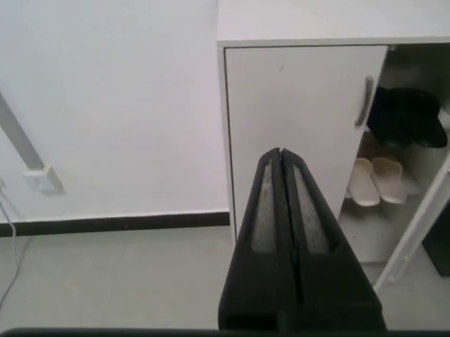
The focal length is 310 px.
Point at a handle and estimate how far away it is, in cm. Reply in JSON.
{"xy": [360, 121], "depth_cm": 53.3}
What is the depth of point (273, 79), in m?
0.47
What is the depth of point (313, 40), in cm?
43.3
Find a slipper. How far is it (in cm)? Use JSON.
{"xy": [386, 174], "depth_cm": 81.9}
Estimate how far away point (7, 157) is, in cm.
86.5
